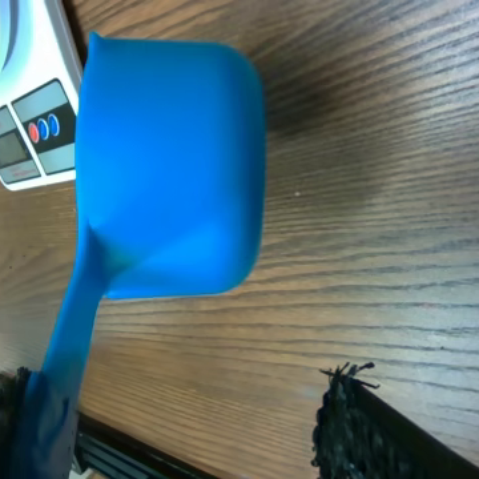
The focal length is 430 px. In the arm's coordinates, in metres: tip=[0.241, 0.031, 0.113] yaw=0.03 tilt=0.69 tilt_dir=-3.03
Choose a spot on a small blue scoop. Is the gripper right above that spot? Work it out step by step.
Small blue scoop: pixel (170, 166)
Where the gripper would land: (384, 213)
Error right in the picture ~ -0.031 m
Error up in the picture ~ 0.038 m
Picture right, in the arm's axes = (cos(yaw), sin(yaw)) = (cos(0.03), sin(0.03)) = (1.000, 0.030)
Picture up, in the arm's axes = (-sin(yaw), cos(yaw)) = (-0.030, 1.000)
Move = error right * picture right + error up * picture up = -0.031 * (1.000, 0.030) + 0.038 * (-0.030, 1.000) = (-0.032, 0.037) m
New position = tip + move = (0.241, 0.031) + (-0.032, 0.037) = (0.209, 0.068) m
Length of the move = sqrt((-0.032)**2 + 0.037**2) = 0.049 m
Lined up (within 0.02 m)? 0.049 >= 0.02, so no
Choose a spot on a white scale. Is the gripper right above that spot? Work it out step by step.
White scale: pixel (19, 85)
Where the gripper would land: (384, 213)
Error right in the picture ~ -0.236 m
Error up in the picture ~ 0.032 m
Picture right, in the arm's axes = (cos(yaw), sin(yaw)) = (cos(0.03), sin(0.03)) = (1.000, 0.030)
Picture up, in the arm's axes = (-sin(yaw), cos(yaw)) = (-0.030, 1.000)
Move = error right * picture right + error up * picture up = -0.236 * (1.000, 0.030) + 0.032 * (-0.030, 1.000) = (-0.237, 0.025) m
New position = tip + move = (0.241, 0.031) + (-0.237, 0.025) = (0.004, 0.056) m
Length of the move = sqrt((-0.237)**2 + 0.025**2) = 0.238 m
Lined up (within 0.02 m)? 0.238 >= 0.02, so no
